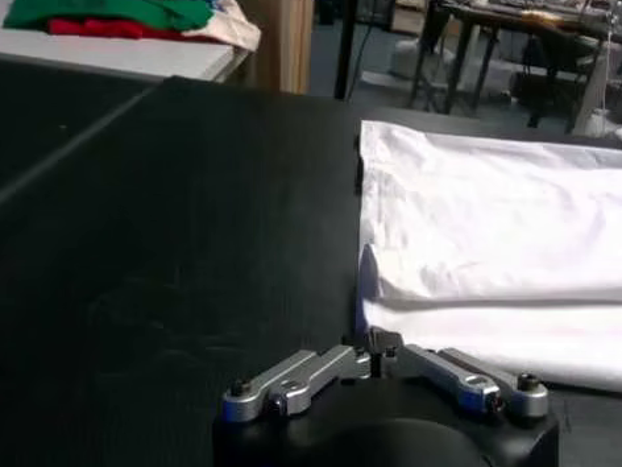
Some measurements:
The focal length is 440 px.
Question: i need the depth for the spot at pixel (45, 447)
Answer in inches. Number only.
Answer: 7.0

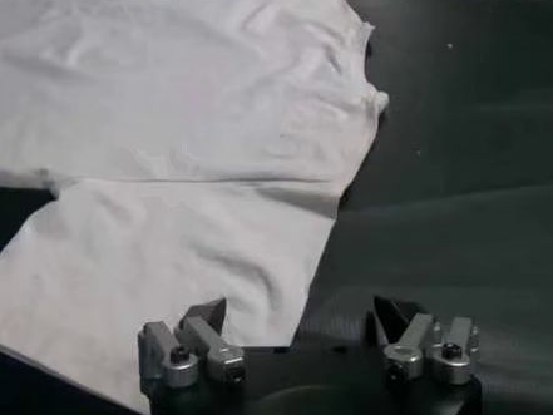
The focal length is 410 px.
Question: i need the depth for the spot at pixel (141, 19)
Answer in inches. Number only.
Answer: 19.2

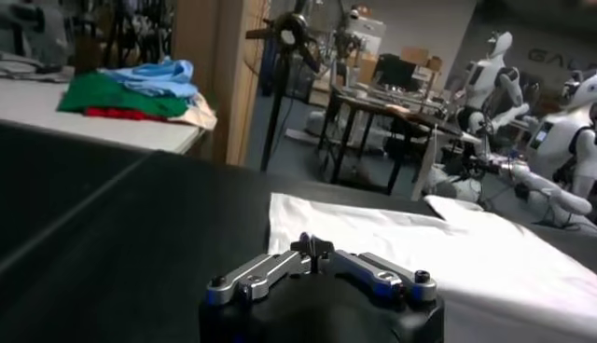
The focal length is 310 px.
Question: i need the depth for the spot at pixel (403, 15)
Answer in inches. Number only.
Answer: 256.6

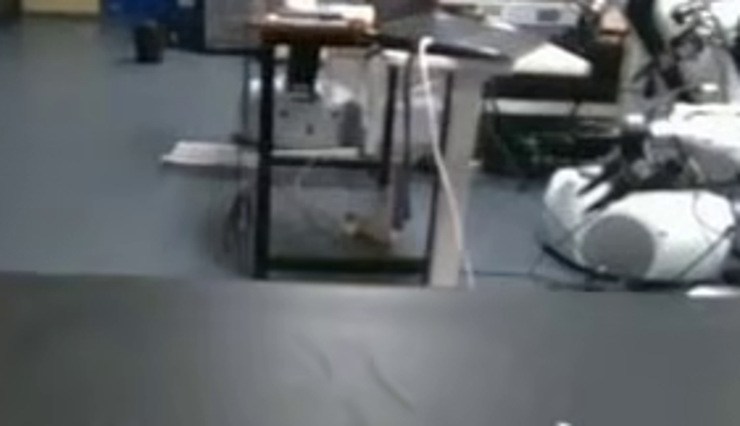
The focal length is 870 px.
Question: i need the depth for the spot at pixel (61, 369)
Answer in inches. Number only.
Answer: 18.3

